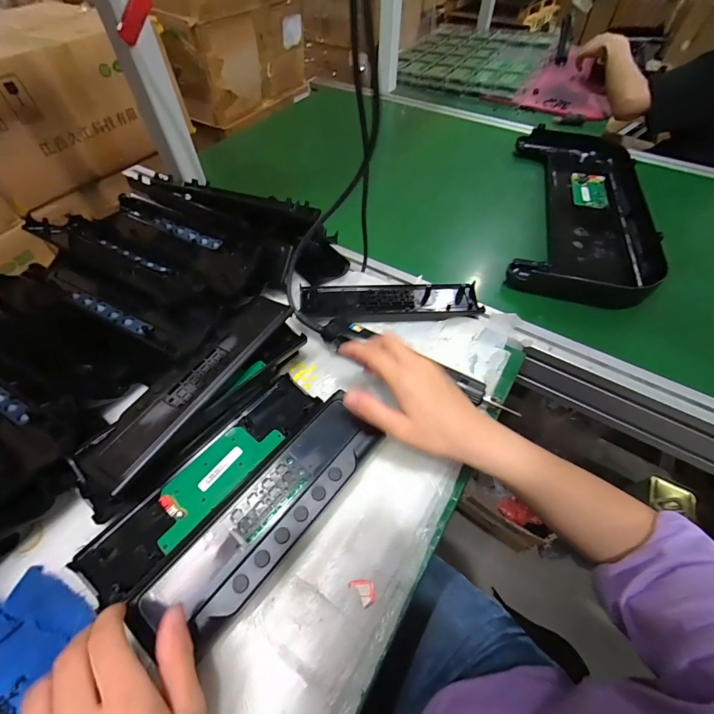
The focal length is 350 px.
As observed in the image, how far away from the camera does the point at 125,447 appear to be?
309mm

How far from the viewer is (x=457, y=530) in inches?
40.27

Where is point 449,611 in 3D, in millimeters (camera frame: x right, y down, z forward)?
(118, 327, 447)

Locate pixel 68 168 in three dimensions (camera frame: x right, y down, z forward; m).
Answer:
(-0.705, -0.460, 0.852)

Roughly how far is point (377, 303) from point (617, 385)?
12.23 inches

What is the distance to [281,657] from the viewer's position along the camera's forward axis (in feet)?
0.887

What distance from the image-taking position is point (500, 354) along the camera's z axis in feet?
1.439

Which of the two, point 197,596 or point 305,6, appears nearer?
point 197,596

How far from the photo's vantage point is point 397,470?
1.172 feet

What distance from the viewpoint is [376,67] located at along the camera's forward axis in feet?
3.095

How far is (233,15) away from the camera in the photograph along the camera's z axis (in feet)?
3.563

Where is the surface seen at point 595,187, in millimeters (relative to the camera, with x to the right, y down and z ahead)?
(457, -325, 670)

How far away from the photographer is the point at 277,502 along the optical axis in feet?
0.989

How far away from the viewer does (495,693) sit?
33.6 cm

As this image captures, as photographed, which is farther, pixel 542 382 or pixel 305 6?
pixel 305 6

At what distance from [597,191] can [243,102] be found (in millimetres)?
1204

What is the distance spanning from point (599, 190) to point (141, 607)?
0.897 meters

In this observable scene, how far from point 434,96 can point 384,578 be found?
1163 millimetres

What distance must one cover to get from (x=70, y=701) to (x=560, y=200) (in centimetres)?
84.7

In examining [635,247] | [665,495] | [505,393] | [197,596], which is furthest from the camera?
[665,495]

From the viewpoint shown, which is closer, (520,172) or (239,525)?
(239,525)

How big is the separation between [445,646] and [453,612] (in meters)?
0.043

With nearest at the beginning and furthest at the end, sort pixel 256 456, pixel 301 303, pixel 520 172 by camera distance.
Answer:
1. pixel 256 456
2. pixel 301 303
3. pixel 520 172
